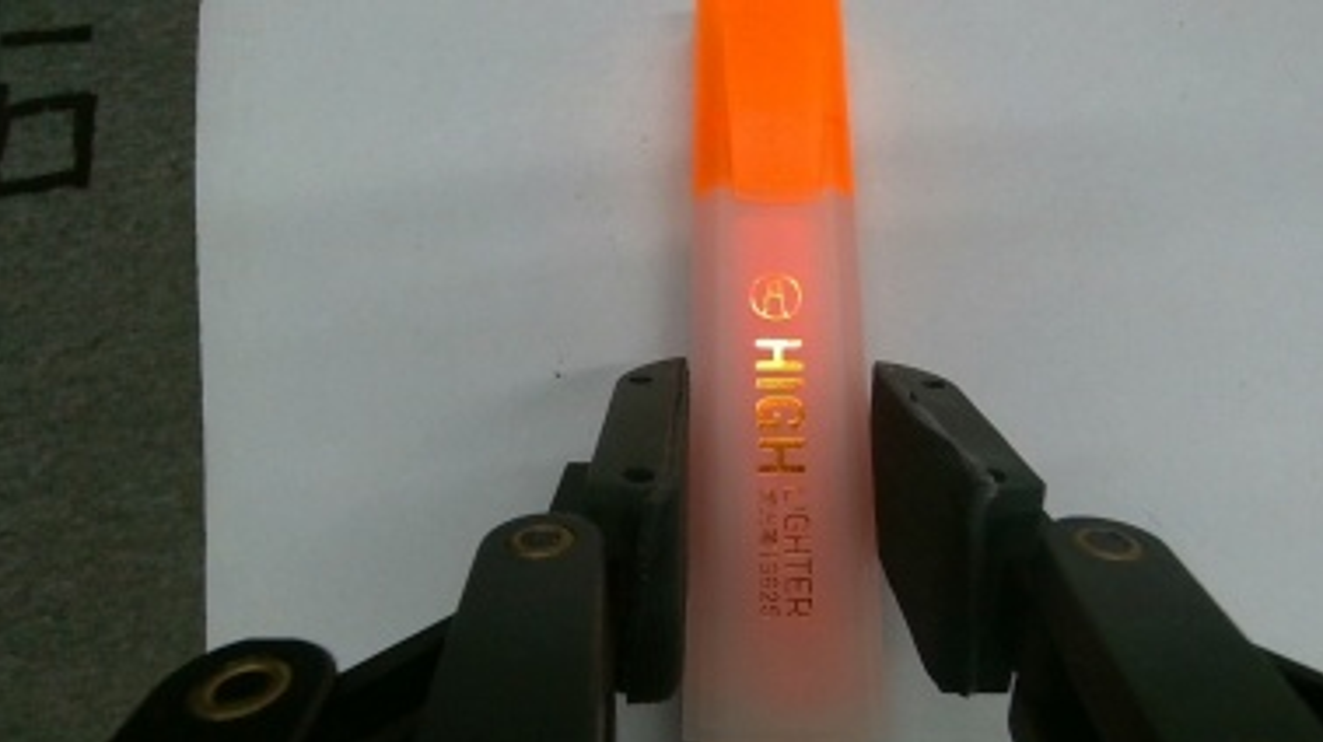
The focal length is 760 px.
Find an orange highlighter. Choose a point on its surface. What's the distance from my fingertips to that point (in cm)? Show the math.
Where the fingertips would meet: at (795, 433), depth ≈ 11.2 cm
Orange highlighter: at (782, 691), depth ≈ 8.7 cm
Forward = object depth - fingertip depth = 8.7 - 11.2 = -2.5 cm
Right of the fingertips ≈ -0.4 cm
Down from the fingertips ≈ 2.9 cm
Total distance = √(forward² + right² + down²) = √((-2.5)² + (-0.4)² + 2.9²) = 3.8 cm
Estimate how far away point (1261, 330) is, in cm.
12.2
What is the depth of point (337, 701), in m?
0.062
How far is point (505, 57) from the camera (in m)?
0.127
